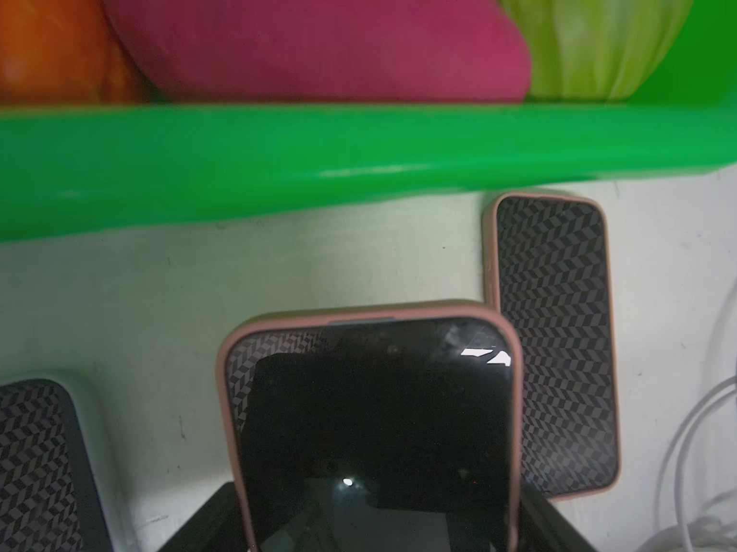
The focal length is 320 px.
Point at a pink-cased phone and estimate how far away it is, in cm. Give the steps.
Position in the image: (373, 423)
Edge pixels: (227, 438), (522, 438)
Size in pixels = 522 - 227 = 295 px
Real size ~ 6.9 cm
Depth = focal length * real size / size in pixels = 320 * 6.9 / 295 = 7.5 cm
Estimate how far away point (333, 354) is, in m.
0.073
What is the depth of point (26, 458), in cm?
11.0
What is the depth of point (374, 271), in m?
0.159
